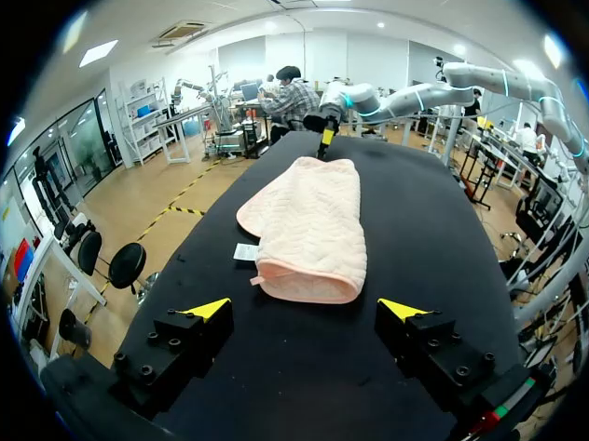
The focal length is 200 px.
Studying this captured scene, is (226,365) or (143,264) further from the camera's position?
(143,264)

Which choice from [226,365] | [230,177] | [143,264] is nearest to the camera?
[226,365]

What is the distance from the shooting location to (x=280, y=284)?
0.260m

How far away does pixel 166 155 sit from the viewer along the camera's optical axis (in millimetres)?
2589

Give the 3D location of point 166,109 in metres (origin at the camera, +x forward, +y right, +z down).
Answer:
(3.082, -2.771, -2.419)

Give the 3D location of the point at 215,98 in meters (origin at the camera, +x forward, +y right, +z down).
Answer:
(2.207, -1.106, -1.712)

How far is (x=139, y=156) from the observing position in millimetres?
2820

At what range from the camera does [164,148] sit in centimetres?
248.4

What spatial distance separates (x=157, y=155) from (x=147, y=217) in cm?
224.8

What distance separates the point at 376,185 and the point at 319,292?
0.344 m

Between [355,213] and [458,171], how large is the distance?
9.446ft

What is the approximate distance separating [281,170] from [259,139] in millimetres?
2402

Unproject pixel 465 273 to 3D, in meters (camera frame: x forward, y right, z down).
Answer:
(0.257, 0.320, 0.096)

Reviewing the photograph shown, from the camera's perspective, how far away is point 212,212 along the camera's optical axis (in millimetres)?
421

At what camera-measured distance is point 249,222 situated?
37.1 cm

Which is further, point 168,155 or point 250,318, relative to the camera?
point 168,155

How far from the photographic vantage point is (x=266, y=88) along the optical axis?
1854mm

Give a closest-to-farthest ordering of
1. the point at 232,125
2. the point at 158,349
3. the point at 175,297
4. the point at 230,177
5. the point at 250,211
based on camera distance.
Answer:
the point at 158,349
the point at 175,297
the point at 250,211
the point at 230,177
the point at 232,125

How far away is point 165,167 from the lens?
2.613m

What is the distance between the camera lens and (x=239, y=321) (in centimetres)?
23.7

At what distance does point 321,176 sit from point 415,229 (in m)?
0.243

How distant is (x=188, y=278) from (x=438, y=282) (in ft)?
1.386

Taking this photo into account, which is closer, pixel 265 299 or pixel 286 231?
pixel 265 299
